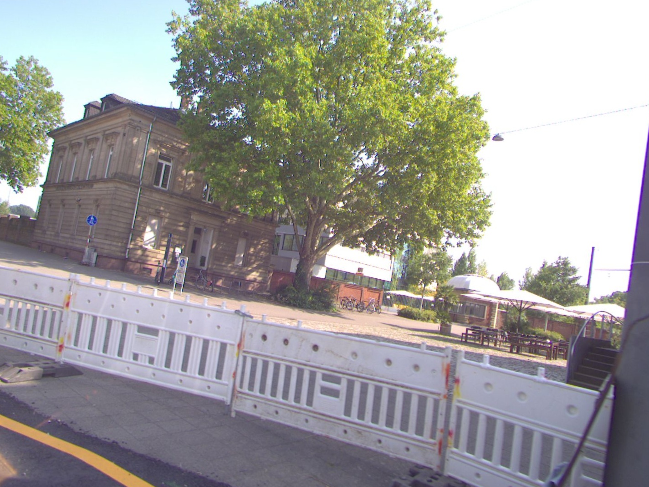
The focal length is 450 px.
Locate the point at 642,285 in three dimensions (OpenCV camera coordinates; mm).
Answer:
(1708, 221, 2432)

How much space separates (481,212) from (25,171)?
40.9 metres

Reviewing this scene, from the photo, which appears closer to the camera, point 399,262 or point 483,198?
point 483,198

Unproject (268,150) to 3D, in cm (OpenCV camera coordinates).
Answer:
(-281, -443, 2244)

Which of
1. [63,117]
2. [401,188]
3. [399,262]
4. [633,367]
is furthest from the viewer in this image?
[399,262]

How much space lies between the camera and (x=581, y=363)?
10.3m

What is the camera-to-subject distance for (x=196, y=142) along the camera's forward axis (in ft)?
83.8

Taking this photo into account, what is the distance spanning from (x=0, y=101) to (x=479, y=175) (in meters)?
38.7

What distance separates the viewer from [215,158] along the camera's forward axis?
81.1 feet

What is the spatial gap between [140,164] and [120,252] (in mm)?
5474

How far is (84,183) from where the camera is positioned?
31292 mm

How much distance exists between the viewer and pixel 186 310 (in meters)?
13.1

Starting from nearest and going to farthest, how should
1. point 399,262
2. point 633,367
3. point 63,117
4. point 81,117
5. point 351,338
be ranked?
point 633,367 → point 351,338 → point 81,117 → point 63,117 → point 399,262

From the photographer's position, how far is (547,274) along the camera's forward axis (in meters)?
43.0

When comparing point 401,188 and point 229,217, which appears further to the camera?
point 229,217

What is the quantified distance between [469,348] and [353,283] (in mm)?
25567

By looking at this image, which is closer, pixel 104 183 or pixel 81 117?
pixel 104 183

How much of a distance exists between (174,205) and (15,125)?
708 inches

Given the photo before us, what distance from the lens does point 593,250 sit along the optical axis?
1708 inches

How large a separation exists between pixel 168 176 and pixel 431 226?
2011 centimetres

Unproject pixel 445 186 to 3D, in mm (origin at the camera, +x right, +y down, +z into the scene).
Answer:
(8196, -3693, 30754)

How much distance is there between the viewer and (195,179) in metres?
31.3

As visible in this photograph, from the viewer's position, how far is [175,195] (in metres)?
30.1
